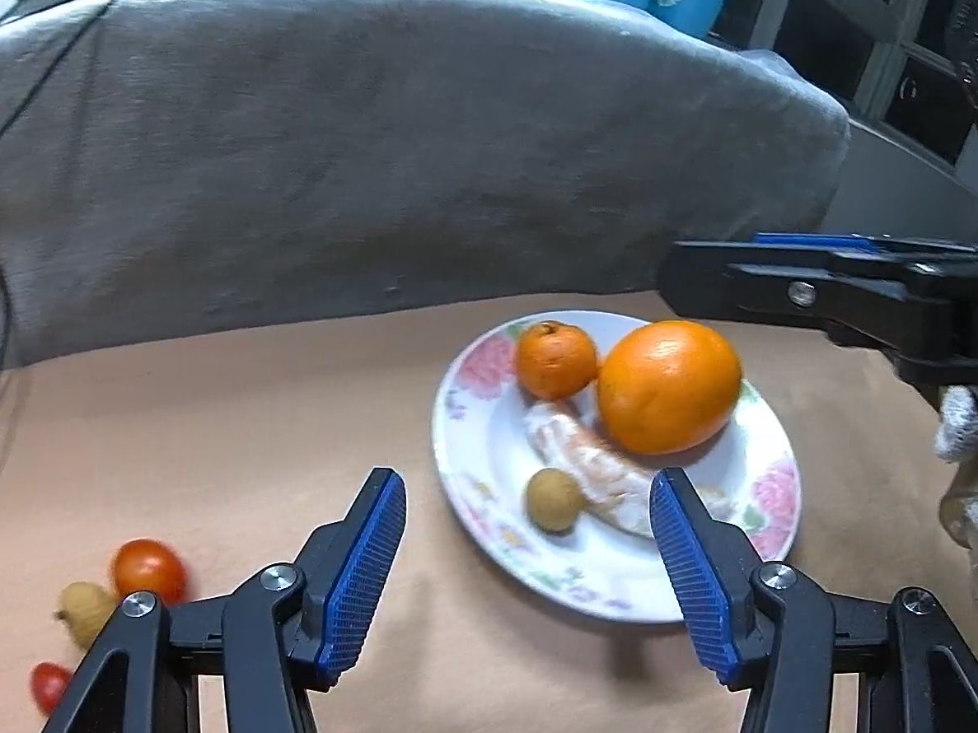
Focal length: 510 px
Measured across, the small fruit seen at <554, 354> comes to 3.9 centimetres.
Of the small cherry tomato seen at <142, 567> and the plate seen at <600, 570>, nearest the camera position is the small cherry tomato.
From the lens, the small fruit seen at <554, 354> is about 23.4 centimetres away.
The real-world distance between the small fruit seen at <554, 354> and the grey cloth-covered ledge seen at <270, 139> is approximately 16.7 centimetres.
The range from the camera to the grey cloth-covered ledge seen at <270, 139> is 19.7 centimetres.
